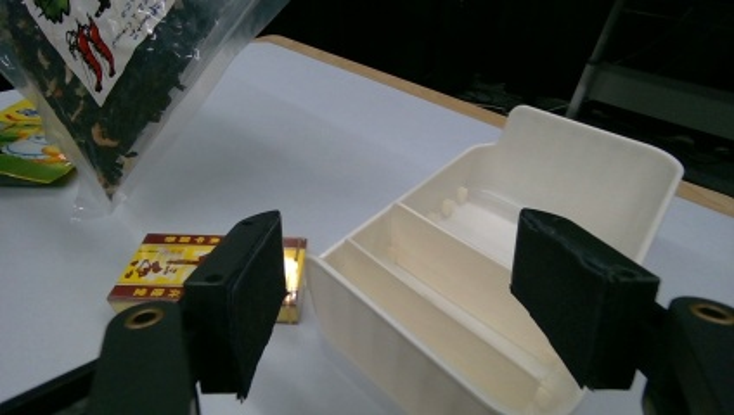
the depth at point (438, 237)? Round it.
I'd estimate 24 centimeters.
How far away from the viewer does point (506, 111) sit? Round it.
197 centimeters.
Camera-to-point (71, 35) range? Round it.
Looks like 24 centimeters.
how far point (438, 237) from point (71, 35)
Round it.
Somewhere around 27 centimeters.
